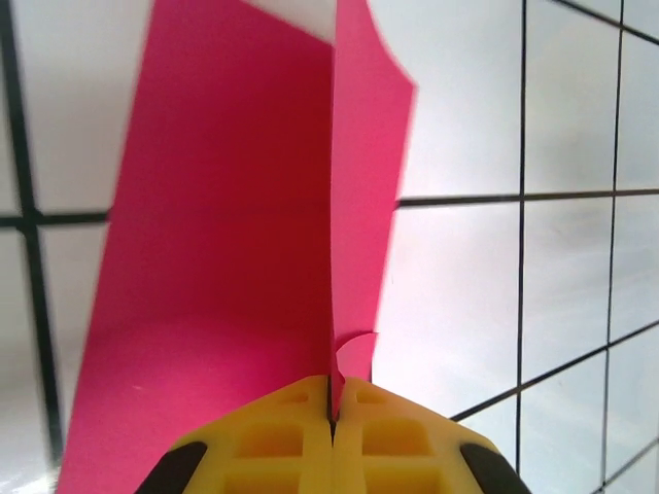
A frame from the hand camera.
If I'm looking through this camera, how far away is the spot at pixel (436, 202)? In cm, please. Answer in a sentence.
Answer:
The estimated depth of the spot at pixel (436, 202) from the camera is 16.9 cm.
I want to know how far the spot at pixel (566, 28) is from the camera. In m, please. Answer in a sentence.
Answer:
The spot at pixel (566, 28) lies at roughly 0.212 m from the camera.
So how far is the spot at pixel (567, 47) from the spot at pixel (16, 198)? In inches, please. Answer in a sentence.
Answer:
The spot at pixel (16, 198) lies at a distance from the spot at pixel (567, 47) of about 9.9 in.
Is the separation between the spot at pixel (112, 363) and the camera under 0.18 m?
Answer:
yes
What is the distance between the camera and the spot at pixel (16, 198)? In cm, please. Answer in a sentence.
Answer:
The spot at pixel (16, 198) sits 9.4 cm from the camera.
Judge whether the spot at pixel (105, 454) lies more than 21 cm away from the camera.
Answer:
no
